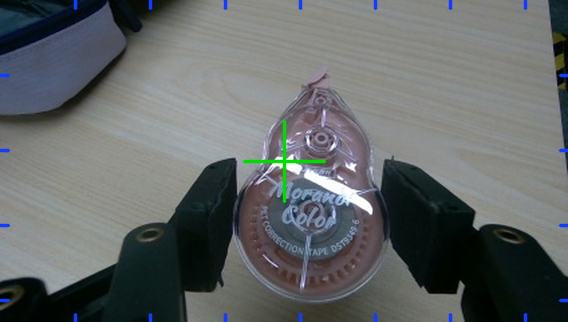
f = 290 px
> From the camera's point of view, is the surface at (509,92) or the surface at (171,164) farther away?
The surface at (509,92)
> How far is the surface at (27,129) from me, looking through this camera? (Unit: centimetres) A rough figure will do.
Roughly 18 centimetres
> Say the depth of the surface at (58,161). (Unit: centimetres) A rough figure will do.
Roughly 17 centimetres
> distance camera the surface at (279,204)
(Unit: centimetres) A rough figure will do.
Roughly 8 centimetres
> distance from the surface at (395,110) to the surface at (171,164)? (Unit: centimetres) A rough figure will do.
Roughly 14 centimetres
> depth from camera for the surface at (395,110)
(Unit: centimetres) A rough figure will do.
Roughly 19 centimetres
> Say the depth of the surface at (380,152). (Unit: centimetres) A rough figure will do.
Roughly 17 centimetres
